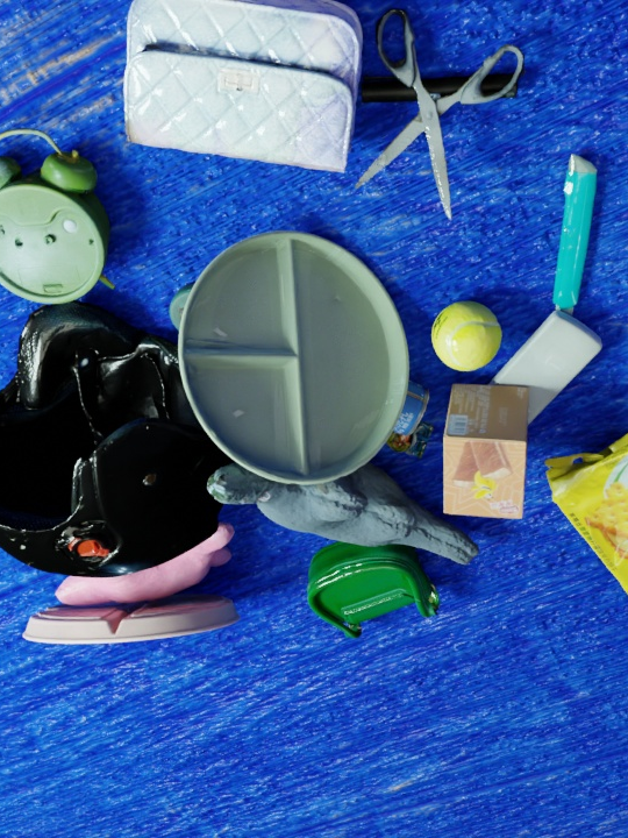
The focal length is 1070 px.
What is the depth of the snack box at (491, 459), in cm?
103.4
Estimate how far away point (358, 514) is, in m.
1.021
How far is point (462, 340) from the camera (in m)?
0.972
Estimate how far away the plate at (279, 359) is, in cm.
96.5
